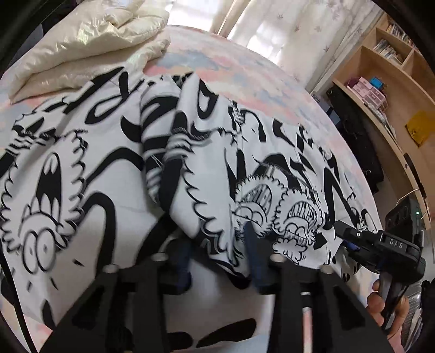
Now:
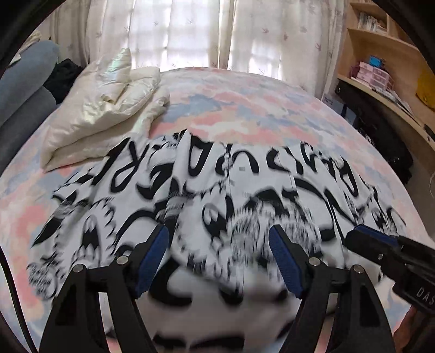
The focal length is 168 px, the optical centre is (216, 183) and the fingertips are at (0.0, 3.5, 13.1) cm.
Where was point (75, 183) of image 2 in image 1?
[43, 112]
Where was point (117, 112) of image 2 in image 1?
[118, 35]
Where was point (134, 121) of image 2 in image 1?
[131, 54]
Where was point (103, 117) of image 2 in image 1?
[100, 38]
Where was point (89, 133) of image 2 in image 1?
[76, 56]
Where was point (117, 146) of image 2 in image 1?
[106, 74]
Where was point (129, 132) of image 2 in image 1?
[122, 62]
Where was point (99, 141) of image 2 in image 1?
[83, 68]
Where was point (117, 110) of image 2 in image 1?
[120, 34]
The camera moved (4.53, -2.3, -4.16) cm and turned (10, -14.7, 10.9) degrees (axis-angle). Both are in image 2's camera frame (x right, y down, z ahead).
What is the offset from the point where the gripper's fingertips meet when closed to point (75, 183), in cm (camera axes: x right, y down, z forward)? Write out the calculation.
In image 1: (43, 112)
Lens distortion: too large to triangulate
Depth by eye ~ 19.9 cm
Right of the camera ~ -22.9 cm
Down from the camera ~ 0.0 cm
Offset = (right, down, depth) - fingertips = (-22.9, 0.0, 19.9) - (0.0, 3.5, 13.1) = (-22.9, -3.5, 6.8) cm
Between the fingers? no
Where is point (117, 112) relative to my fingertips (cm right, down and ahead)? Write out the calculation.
In image 1: (118, 35)
Lens distortion: too large to triangulate
Depth by eye ~ 23.6 cm
Right of the camera ~ -17.5 cm
Down from the camera ~ -12.6 cm
Offset = (right, down, depth) - fingertips = (-17.5, -12.6, 23.6) - (0.0, 3.5, 13.1) = (-17.5, -16.1, 10.5) cm
Between the fingers? no
